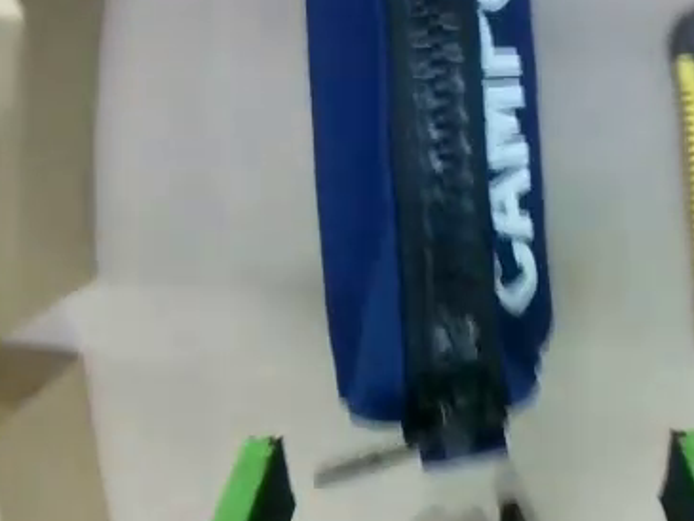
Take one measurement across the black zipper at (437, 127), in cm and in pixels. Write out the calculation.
Physical span: about 2.5 cm
Edges: (391, 131), (484, 125)
Apparent span = sqrt((484 - 391)^2 + (131 - 125)^2) = 93 px
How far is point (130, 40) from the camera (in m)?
0.245
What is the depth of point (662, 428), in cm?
28.8
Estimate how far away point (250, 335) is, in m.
0.275
